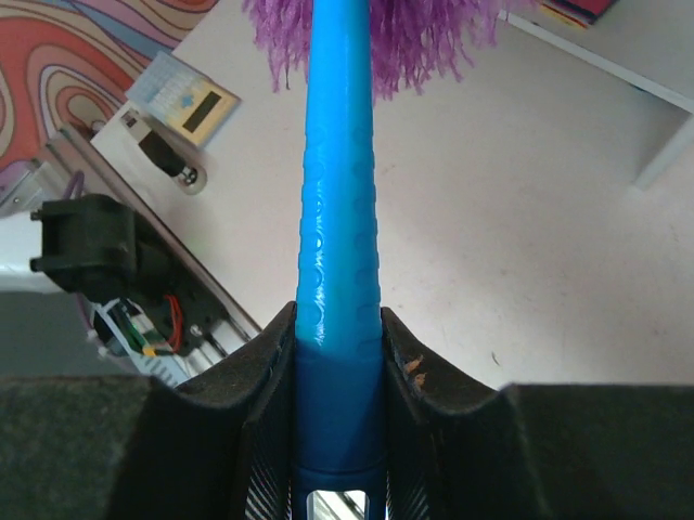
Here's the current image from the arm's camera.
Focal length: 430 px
The point at (203, 387) is how far from the camera in metres? Reply in plain English.
I'd estimate 0.076m.
What's the z-distance of the point at (175, 278) from the camera in metres? Reply in plain English.
Estimated at 0.482m.
what depth is the point at (198, 261) at
Answer in metres. Reply in plain English.
The depth is 0.501m.
What is the distance between the camera and the point at (41, 169) in metres? Reply in plain English.
It's about 0.609m away.
If you stretched a string from the point at (378, 328) straight to the point at (55, 105), how long would it be in metres? Reply in plain English.
I'd say 0.690m.
Tell me which of the point at (378, 328) and the point at (123, 239) is more distant from the lens. Reply in plain English.
The point at (123, 239) is deeper.
what is distance of the point at (55, 105) to the camera
Answer in metres. Reply in plain English.
Depth: 0.601m.
